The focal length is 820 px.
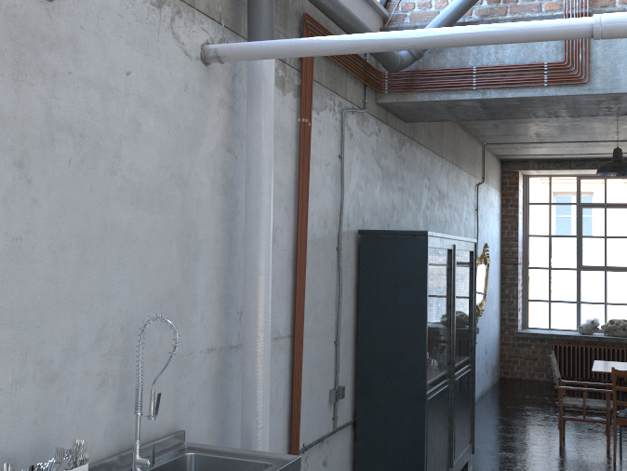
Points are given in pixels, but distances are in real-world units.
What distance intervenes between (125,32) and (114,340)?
1319mm

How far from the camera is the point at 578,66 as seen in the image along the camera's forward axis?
6570 millimetres

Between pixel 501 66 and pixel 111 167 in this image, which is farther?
pixel 501 66

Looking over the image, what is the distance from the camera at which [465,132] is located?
11.4 metres

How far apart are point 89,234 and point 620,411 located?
7.22 metres

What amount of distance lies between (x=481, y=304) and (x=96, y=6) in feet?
32.7

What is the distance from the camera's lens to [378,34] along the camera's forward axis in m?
3.86

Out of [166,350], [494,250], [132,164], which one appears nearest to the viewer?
[132,164]

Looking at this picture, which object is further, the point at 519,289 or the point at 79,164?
the point at 519,289

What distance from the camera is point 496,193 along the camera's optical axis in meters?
14.3

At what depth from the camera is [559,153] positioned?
13.8 m

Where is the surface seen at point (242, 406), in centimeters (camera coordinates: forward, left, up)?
(431, 37, -88)

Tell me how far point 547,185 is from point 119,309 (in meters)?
13.1

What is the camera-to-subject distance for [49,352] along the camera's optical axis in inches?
122

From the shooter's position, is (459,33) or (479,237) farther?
(479,237)

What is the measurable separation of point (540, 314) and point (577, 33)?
1252 cm

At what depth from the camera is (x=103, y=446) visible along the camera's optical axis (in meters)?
3.45

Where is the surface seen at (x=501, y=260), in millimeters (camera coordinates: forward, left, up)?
(14973, -3394, -438)

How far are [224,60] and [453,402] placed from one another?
443 centimetres

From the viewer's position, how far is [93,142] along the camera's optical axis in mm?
3319

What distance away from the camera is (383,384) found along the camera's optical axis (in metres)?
6.53

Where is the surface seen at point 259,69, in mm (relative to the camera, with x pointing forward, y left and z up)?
(4320, 288, 879)

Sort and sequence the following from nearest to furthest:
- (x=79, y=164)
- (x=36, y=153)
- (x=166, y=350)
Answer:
(x=36, y=153) < (x=79, y=164) < (x=166, y=350)
